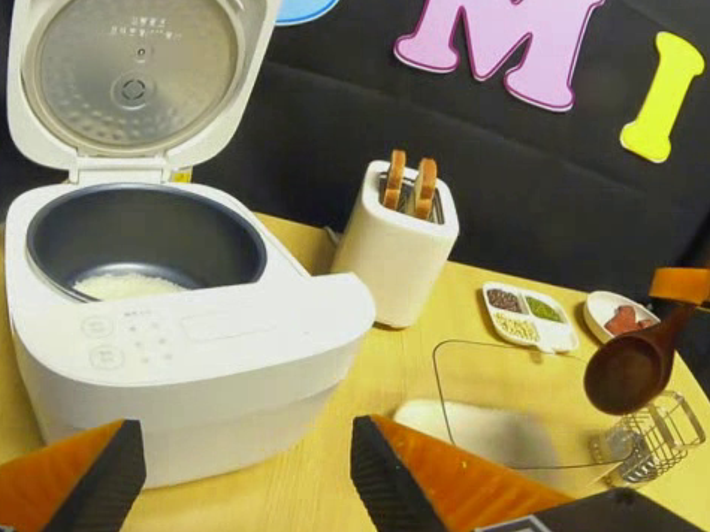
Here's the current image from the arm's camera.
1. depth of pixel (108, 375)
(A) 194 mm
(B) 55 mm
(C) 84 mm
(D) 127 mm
A
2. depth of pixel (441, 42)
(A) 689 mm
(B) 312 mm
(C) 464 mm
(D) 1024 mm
A
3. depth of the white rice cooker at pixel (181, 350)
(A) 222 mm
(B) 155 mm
A
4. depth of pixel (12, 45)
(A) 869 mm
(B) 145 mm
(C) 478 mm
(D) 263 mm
D
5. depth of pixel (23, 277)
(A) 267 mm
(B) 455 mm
A
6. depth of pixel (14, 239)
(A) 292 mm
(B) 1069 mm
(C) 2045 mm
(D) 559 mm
A
